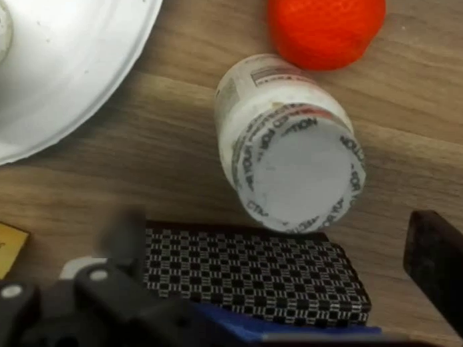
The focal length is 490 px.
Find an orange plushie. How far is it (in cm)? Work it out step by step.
Position in the image: (326, 7)
Opposite edges: (266, 9), (385, 9)
Apparent span = 385 - 266 = 119 px
Real span ≈ 4.3 cm
Distance from the camera = focal length * real span / apparent span = 490 * 4.3 / 119 = 17.7 cm
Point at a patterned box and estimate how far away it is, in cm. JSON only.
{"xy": [249, 273], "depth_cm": 20.8}
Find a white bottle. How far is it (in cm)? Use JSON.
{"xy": [290, 149], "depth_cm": 13.8}
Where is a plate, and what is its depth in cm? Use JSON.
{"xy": [76, 49], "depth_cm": 20.7}
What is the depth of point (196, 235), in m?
0.233
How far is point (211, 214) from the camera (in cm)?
24.8
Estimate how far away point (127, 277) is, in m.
0.114
